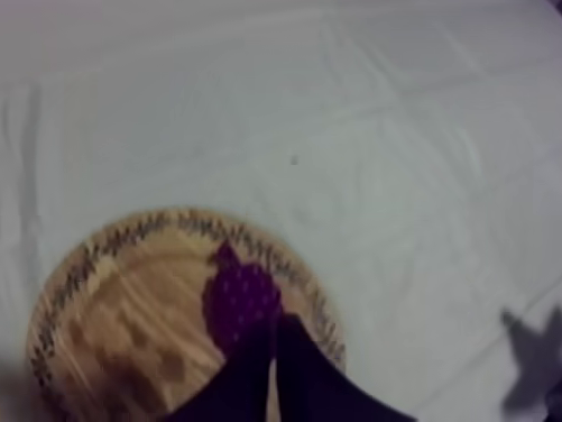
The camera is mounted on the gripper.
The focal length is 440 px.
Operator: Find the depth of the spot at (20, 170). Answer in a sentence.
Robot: The camera is separated from the spot at (20, 170) by 0.464 metres.
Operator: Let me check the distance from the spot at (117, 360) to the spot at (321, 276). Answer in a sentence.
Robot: The direct distance between the spot at (117, 360) and the spot at (321, 276) works out to 0.235 metres.
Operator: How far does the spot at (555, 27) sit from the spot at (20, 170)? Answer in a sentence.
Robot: A straight line from the spot at (20, 170) to the spot at (555, 27) would be 1.038 metres long.
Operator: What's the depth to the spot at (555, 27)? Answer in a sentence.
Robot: The spot at (555, 27) is at a depth of 0.756 metres.
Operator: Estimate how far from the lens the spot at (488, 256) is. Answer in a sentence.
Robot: The photo places the spot at (488, 256) at a depth of 0.509 metres.
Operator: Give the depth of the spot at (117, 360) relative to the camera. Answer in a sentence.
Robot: The depth of the spot at (117, 360) is 0.398 metres.
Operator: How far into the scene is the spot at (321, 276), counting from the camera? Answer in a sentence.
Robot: In camera coordinates, the spot at (321, 276) has a depth of 0.469 metres.
